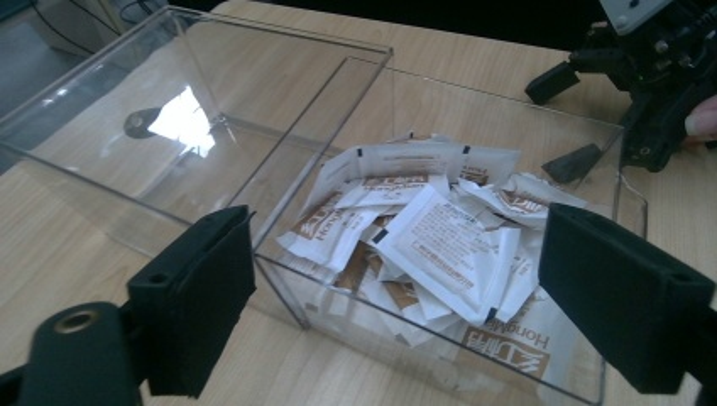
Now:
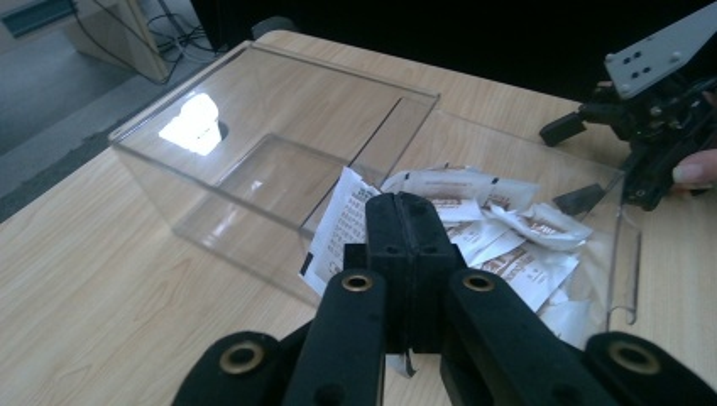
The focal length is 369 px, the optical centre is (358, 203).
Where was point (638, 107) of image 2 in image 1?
[639, 46]
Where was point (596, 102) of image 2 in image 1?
[589, 47]
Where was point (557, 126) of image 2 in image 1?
[545, 80]
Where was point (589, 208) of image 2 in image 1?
[583, 174]
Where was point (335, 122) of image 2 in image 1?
[285, 96]
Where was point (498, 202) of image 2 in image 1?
[474, 175]
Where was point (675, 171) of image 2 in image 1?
[688, 121]
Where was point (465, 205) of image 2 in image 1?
[433, 182]
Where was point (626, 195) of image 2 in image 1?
[628, 155]
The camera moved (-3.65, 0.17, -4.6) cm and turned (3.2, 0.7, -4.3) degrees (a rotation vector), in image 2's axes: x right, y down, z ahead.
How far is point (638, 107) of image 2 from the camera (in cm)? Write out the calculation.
Match in image 1: (639, 46)
Lens distortion: small
Corrected for the turn = (639, 46) rotated by (-3.2, -0.7, 4.3) degrees = (636, 92)
Shift in y = 92 - 107 = -15 px
Pixels from centre = 92 - 203 = -111 px
Depth = (focal length * move down - pixels from centre * move ahead) / shift = (369 * 0.17 - (-111) * (-4.6)) / (-15) = (62.73 - 510.6) / (-15) = -447.87 / (-15) = 29.9 cm
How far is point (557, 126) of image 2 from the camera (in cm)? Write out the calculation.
Match in image 1: (545, 80)
Lens distortion: small
Corrected for the turn = (545, 80) rotated by (-3.2, -0.7, 4.3) degrees = (544, 117)
Shift in x = 544 - 557 = -13 px
Pixels from centre = 544 - 358 = 186 px
Depth = (focal length * move right - pixels from centre * move ahead) / shift = (369 * (-3.65) - 186 * (-4.6)) / (-13) = (-1346.85 - (-855.6)) / (-13) = -491.25 / (-13) = 37.8 cm
